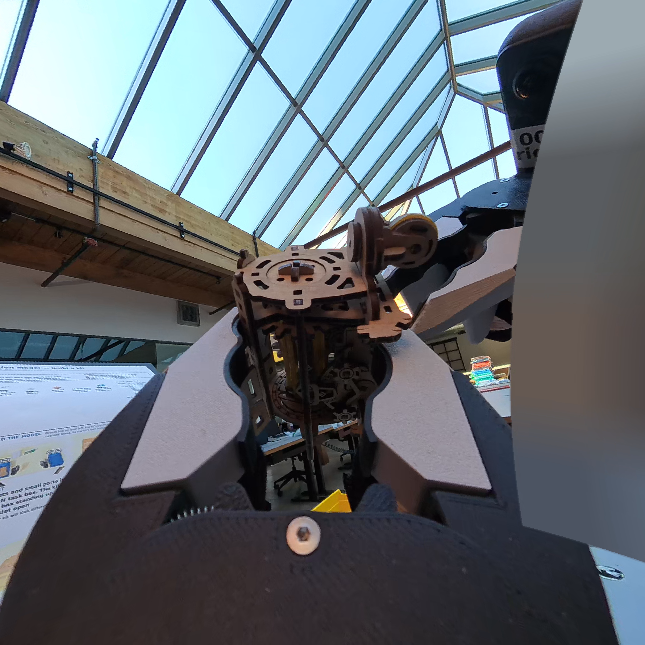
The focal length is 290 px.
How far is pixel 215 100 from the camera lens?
3.632m

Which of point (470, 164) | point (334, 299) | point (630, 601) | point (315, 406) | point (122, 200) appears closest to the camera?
point (334, 299)

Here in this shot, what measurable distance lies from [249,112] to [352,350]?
4854 millimetres

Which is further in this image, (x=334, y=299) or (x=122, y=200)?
(x=122, y=200)

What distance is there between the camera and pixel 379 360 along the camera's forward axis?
0.342ft

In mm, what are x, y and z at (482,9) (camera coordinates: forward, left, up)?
(4407, -2270, 4412)

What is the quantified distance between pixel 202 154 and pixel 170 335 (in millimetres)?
2676

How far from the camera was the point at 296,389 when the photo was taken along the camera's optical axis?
0.437 ft

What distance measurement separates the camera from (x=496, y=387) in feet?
13.396

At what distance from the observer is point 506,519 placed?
55 mm

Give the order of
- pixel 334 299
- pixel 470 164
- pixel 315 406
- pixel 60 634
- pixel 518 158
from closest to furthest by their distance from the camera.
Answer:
pixel 60 634 → pixel 334 299 → pixel 315 406 → pixel 518 158 → pixel 470 164

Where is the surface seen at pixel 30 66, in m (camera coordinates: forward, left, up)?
(2.547, 2.547, 2.217)

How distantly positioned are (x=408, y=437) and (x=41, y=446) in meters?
0.552

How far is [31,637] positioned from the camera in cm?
3.9

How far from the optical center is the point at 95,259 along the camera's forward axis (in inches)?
151.27

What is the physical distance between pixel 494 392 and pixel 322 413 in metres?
4.026

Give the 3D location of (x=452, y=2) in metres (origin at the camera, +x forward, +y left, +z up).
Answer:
(4.380, -1.836, 4.499)

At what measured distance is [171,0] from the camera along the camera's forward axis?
2.830 m

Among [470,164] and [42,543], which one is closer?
[42,543]

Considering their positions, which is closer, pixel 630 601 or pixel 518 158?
pixel 518 158

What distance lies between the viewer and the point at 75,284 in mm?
3660

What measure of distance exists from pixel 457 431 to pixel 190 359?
0.082m

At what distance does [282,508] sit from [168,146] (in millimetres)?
4516
